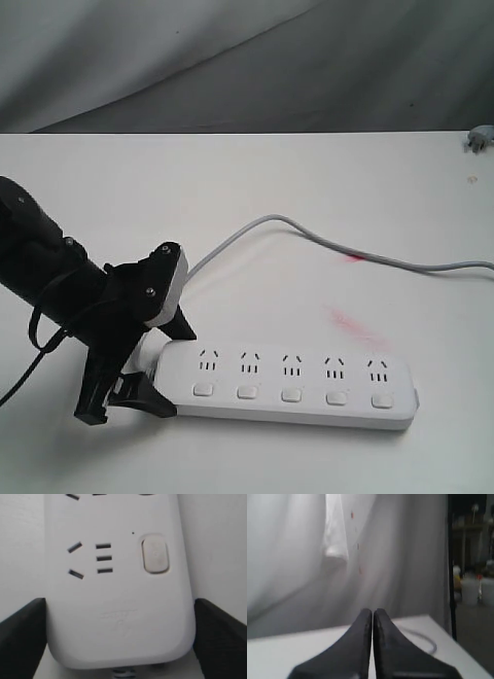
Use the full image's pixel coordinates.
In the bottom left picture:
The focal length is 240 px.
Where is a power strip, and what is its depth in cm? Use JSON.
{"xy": [117, 577], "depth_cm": 11.0}
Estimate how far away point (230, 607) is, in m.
0.14
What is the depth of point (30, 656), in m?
0.10
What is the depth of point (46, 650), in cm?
13.7
